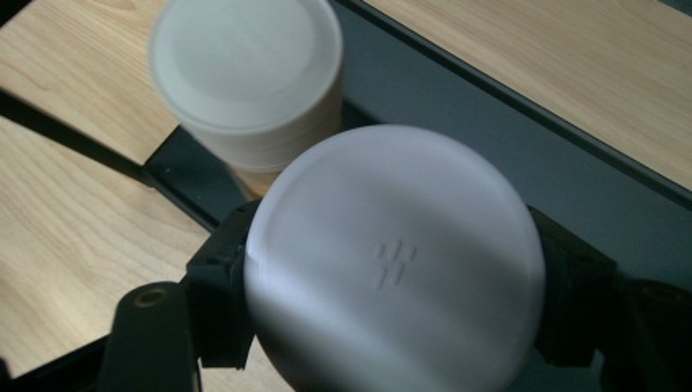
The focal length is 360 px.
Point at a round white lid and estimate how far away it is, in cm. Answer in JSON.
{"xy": [245, 54], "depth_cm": 9.9}
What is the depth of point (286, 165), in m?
0.12
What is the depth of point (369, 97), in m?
0.25
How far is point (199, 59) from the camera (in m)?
0.10
